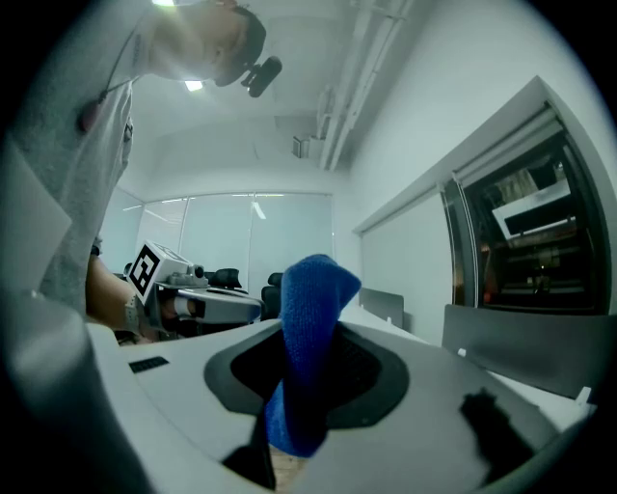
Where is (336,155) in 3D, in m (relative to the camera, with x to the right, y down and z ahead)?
(0.378, -1.286, 1.831)

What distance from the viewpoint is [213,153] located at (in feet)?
6.606

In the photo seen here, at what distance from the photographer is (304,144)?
1.914 metres

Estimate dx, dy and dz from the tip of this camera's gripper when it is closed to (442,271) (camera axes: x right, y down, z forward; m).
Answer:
(0.856, 0.104, 0.622)

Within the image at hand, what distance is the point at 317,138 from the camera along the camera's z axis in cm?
178.2

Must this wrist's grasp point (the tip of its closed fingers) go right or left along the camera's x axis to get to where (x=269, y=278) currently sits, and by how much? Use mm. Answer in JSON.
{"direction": "left", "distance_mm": 508}

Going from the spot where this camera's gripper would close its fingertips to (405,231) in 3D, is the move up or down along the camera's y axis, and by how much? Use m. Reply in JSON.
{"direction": "up", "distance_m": 0.192}

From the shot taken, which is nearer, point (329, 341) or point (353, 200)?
point (329, 341)

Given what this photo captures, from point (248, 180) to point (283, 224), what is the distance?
90.2cm

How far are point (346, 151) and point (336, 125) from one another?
90.6 cm

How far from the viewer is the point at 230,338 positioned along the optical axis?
0.205ft

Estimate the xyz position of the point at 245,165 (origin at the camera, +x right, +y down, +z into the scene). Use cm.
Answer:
(-103.5, -130.6, 203.2)

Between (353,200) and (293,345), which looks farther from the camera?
(353,200)

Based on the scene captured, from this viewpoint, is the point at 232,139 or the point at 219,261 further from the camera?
the point at 232,139

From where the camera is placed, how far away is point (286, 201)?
2.032 m

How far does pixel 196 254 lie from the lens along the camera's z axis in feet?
5.882

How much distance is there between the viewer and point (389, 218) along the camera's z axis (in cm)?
135.1

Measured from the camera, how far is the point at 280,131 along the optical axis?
2.088 metres

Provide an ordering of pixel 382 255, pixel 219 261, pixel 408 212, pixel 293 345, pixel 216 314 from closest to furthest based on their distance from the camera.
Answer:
1. pixel 293 345
2. pixel 216 314
3. pixel 408 212
4. pixel 382 255
5. pixel 219 261

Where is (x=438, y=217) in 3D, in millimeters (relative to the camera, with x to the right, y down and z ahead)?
(859, -198, 777)

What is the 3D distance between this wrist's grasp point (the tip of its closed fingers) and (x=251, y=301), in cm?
7.4

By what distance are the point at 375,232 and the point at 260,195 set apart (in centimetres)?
165.7

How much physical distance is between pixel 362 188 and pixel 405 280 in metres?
1.186

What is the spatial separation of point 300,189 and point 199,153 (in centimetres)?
206.4

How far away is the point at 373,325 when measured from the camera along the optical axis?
101.7cm

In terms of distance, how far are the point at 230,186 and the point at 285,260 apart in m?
1.420

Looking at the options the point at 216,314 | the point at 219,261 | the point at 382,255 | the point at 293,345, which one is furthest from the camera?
the point at 219,261
